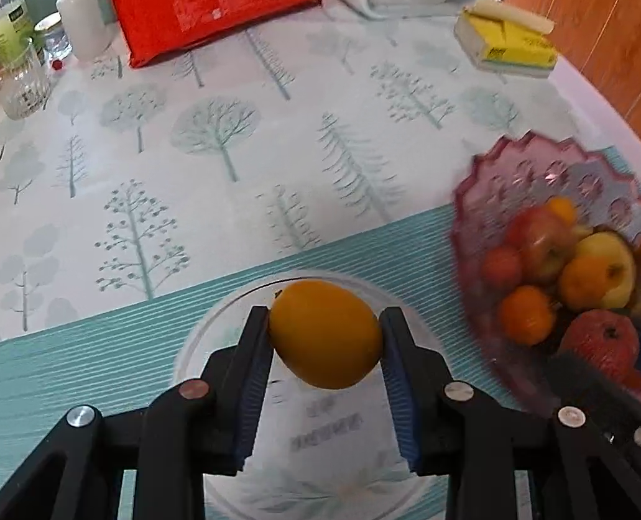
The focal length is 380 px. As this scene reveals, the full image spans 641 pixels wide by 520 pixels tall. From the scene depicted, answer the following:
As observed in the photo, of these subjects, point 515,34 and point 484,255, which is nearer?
point 484,255

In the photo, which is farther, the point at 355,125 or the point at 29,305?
the point at 355,125

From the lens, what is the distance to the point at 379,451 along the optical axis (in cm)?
24.2

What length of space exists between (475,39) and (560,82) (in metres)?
0.165

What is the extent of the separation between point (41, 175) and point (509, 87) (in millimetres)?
594

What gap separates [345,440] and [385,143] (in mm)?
277

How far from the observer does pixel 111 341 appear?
26.3 centimetres

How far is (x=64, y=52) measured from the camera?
42.7 centimetres

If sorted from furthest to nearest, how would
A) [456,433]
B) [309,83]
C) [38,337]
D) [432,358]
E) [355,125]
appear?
[309,83], [355,125], [38,337], [432,358], [456,433]

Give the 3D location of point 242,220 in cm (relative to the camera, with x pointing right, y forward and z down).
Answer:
(-6.7, 32.0, -3.3)

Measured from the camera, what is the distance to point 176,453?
0.063 m

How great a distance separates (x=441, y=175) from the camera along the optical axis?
35.6 cm

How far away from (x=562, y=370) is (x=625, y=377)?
0.028m

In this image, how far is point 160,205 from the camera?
1.056ft

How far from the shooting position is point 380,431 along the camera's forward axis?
24.9 cm

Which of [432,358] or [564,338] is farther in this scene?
[564,338]

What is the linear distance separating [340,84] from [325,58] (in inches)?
2.31

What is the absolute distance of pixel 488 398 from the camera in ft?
0.254

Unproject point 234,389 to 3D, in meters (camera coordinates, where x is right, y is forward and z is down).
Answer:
(-0.020, 0.084, 0.031)

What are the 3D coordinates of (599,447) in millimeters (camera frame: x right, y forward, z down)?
(58, 57, 41)

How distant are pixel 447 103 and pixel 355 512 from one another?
1.384 ft

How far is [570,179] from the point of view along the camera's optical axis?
1.014ft

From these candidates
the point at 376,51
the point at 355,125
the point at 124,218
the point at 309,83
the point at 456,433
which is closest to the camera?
the point at 456,433
